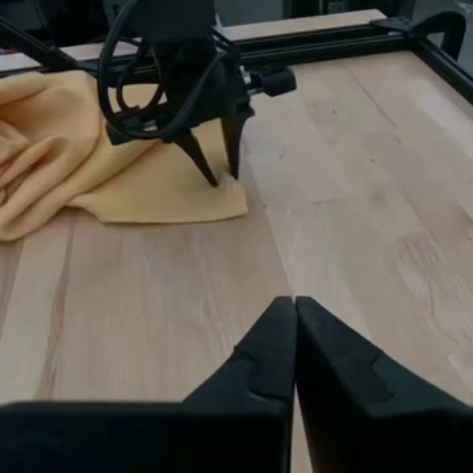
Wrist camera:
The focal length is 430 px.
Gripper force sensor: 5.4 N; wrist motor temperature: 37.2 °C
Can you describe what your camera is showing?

A black robot gripper is touching a crumpled yellow cloth on a light wooden table, with my own dark gripper fingers in the foreground.

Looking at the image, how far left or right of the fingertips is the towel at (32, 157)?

That's 24.1 cm to the left.

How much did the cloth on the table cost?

I can't tell its price from the photo.

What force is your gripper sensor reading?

5.4 N

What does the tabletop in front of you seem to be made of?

The tabletop seems to be made of light-coloured wood.

